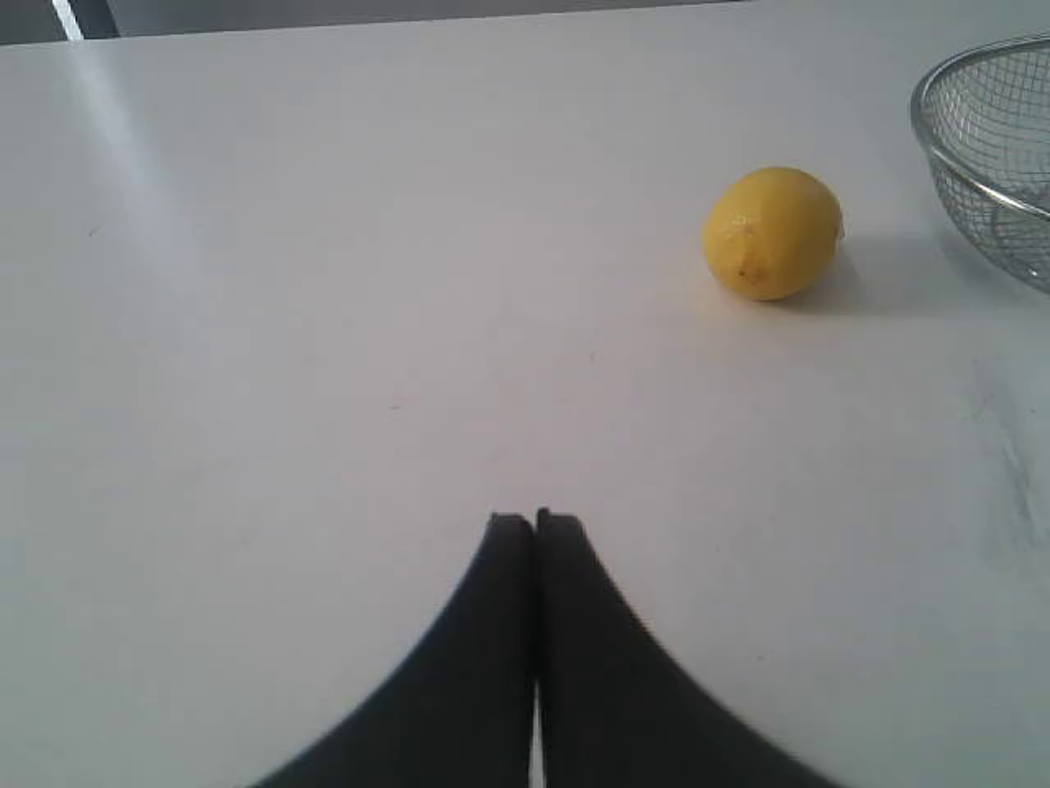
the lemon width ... 2.2 in.
